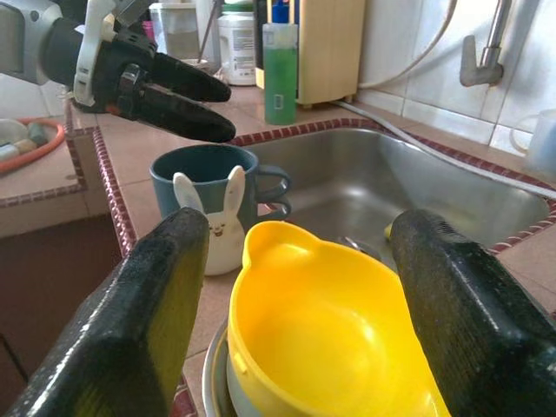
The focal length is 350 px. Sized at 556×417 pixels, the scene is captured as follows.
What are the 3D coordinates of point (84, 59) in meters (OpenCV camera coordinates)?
(-0.132, -0.099, 0.237)

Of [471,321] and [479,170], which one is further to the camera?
[479,170]

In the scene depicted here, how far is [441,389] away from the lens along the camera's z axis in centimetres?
7.3

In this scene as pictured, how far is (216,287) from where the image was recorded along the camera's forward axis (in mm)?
297

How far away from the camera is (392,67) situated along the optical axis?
70.7cm

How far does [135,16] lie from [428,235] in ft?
0.822

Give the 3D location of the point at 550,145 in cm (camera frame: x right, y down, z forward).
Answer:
(34.7, -7.4, 44.1)

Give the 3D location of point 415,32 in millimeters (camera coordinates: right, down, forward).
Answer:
(255, -317, 641)

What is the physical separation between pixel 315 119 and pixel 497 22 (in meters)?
0.323

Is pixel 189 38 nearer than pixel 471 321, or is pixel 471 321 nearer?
pixel 471 321

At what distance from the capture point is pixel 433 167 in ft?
1.879

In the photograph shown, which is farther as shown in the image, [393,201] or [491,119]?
[393,201]

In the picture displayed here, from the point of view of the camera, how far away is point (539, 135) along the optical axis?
1.485ft

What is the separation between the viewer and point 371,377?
195 mm

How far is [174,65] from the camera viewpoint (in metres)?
0.301

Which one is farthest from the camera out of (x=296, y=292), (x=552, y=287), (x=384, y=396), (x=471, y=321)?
(x=552, y=287)

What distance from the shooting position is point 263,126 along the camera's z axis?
25.95 inches

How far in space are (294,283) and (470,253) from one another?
0.165 meters

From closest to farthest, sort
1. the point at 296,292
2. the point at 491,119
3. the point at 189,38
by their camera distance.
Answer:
the point at 296,292 < the point at 491,119 < the point at 189,38

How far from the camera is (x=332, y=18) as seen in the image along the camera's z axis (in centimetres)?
66.5

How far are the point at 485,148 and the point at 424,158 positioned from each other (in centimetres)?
9.4

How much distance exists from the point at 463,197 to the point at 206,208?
1.448 ft

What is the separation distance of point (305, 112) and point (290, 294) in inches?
22.22
